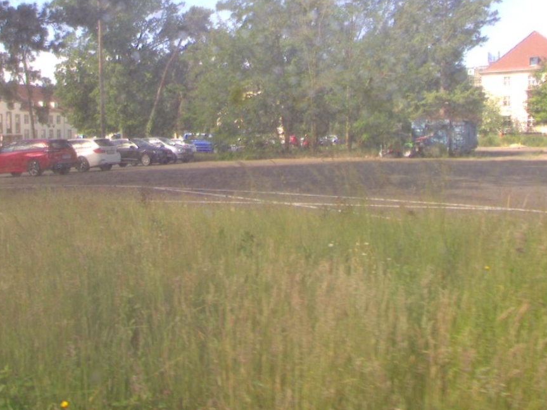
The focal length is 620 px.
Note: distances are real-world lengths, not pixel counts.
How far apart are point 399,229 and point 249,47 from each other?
2707cm

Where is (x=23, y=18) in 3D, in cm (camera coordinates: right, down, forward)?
(-713, -513, 1672)

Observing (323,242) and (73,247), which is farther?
(323,242)

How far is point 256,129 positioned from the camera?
2924cm

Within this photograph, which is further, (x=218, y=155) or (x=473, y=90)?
(x=473, y=90)

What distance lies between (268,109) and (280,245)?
27.9m

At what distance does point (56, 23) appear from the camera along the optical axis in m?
17.8

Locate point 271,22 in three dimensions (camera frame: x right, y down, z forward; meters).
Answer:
(-0.07, -8.30, 29.07)

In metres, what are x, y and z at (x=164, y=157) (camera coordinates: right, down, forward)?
(-5.40, -2.25, 30.48)

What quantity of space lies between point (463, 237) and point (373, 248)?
5.14 feet

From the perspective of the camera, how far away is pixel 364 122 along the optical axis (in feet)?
94.5

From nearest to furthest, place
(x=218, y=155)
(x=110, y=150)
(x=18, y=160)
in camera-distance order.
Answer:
1. (x=18, y=160)
2. (x=110, y=150)
3. (x=218, y=155)

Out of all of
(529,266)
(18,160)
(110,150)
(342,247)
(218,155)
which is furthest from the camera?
(218,155)

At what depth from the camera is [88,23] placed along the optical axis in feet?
60.6

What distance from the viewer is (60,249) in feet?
17.1

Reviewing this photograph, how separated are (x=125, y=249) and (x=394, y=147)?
28.1 metres

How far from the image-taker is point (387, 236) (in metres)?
5.55

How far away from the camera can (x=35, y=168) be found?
75.1 feet

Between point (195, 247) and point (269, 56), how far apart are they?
3030 cm

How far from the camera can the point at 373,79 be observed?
101ft

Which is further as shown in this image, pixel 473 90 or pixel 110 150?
pixel 473 90

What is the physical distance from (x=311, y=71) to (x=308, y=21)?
2.34 meters

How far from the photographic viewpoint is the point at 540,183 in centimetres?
1646
